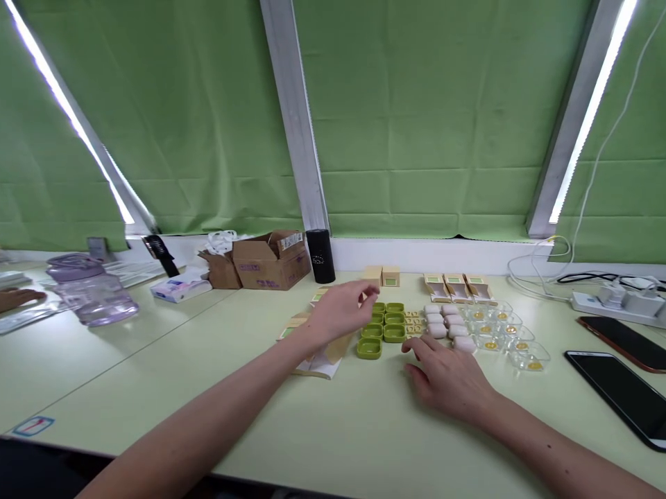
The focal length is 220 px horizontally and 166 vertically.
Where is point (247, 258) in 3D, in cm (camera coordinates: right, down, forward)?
(-23.2, 3.5, 69.0)

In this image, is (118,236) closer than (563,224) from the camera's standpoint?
No

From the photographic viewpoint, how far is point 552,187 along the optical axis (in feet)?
1.764

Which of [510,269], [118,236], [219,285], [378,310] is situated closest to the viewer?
[378,310]

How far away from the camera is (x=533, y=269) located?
599 millimetres

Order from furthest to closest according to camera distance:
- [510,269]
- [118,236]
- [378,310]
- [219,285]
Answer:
[118,236] > [219,285] > [510,269] > [378,310]

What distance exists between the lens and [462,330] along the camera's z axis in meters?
0.394

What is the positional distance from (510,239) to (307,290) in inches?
27.24

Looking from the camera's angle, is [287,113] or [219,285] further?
[219,285]

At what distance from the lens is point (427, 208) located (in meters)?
0.715

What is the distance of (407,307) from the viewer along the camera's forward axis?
1.738 ft

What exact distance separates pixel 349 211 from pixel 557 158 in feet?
2.153

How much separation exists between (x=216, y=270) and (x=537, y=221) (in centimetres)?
103.6

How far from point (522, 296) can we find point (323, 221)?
0.701 m

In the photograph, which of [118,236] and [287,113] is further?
[118,236]

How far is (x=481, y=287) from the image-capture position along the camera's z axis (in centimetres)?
53.4

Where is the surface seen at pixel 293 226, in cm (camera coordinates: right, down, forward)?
(-13.9, -10.9, 85.8)

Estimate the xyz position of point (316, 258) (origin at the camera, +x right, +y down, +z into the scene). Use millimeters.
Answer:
(-45, 36, 695)

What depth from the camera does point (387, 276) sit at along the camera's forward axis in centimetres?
64.1

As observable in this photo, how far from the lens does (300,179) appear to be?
773mm

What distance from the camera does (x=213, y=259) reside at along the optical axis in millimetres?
752

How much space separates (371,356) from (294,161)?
743 mm

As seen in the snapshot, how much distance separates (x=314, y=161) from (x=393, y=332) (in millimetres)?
688
